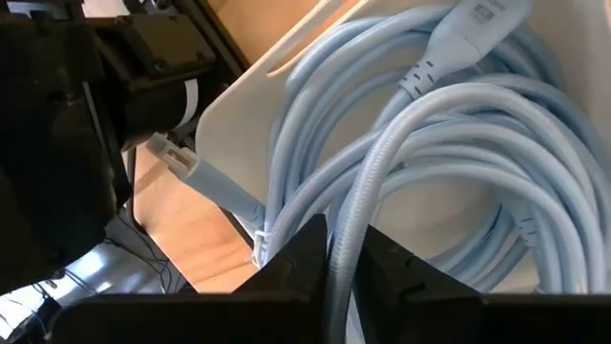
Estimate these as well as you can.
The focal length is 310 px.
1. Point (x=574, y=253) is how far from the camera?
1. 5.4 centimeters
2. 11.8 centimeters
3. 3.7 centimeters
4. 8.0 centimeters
2. 11.8 centimeters
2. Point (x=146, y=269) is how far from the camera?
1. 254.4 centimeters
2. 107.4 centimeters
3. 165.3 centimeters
3. 165.3 centimeters
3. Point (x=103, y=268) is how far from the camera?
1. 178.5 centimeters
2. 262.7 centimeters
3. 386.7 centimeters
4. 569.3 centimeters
1. 178.5 centimeters
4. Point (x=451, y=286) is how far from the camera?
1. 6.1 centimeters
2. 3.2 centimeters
1. 6.1 centimeters
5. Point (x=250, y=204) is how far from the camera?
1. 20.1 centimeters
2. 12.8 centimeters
2. 12.8 centimeters
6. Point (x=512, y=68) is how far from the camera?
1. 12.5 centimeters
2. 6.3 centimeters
1. 12.5 centimeters
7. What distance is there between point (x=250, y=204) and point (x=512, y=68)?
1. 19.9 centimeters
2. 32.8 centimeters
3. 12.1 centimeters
3. 12.1 centimeters
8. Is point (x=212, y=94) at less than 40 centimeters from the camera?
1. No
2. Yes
2. Yes
